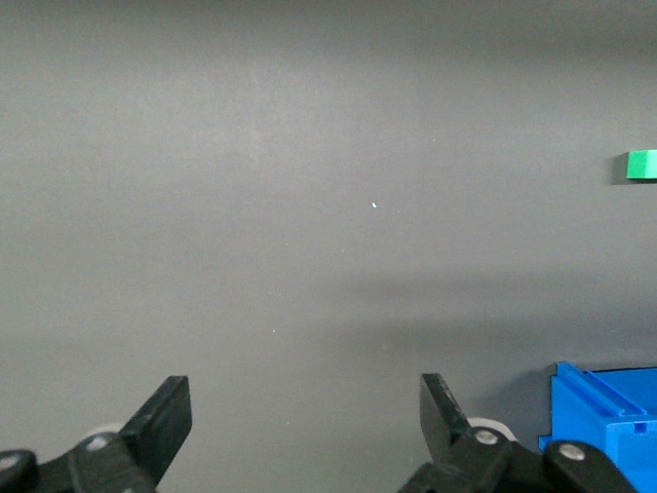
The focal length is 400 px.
For this image, determine the depth of the surface at 635,98. -> It's about 51.2 centimetres away.
Range to the surface at 639,73? -> About 50.7 centimetres from the camera.
Estimate depth: the surface at 256,151. -> About 52.5 centimetres.
Find the distance between the surface at 147,448 and the camera. -> Maybe 11.8 centimetres.
